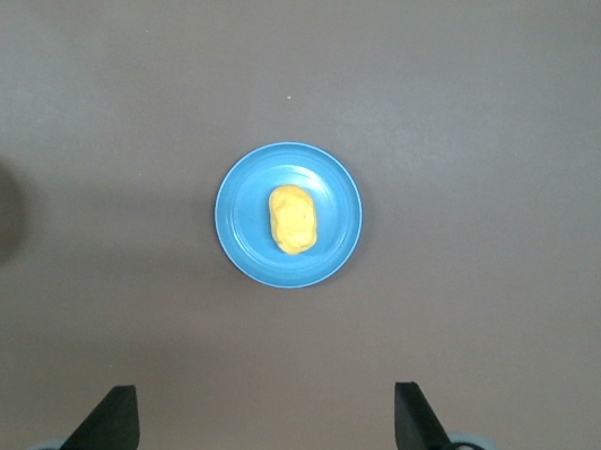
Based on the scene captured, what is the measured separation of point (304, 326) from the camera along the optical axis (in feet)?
2.074

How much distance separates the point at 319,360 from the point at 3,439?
1.698 feet

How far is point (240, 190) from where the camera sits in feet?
1.955

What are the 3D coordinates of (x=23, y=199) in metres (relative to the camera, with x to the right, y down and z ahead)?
(-0.399, -0.037, 0.620)

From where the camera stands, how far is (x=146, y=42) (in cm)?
58.4

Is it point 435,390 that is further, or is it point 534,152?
point 435,390

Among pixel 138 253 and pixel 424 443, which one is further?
pixel 138 253

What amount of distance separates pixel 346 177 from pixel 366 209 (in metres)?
0.054

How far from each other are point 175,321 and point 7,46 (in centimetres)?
44.6

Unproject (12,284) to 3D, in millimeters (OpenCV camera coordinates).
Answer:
(-428, 89, 639)

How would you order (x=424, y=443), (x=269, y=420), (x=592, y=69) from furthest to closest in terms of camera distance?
(x=269, y=420), (x=592, y=69), (x=424, y=443)

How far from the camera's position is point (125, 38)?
584mm

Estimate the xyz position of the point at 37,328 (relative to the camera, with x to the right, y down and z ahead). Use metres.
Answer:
(-0.396, 0.157, 0.647)

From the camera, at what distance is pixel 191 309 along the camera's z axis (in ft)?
2.080

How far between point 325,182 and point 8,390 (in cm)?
58.5

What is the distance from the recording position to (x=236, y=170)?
1.927 feet

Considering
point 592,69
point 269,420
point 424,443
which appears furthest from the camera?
point 269,420

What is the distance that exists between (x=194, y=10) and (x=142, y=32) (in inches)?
2.98

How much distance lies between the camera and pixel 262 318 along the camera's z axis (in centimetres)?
63.3

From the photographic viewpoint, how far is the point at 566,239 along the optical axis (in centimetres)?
60.2

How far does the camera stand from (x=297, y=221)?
1.811 feet

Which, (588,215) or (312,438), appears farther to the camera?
(312,438)

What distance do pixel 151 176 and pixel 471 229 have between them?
450mm
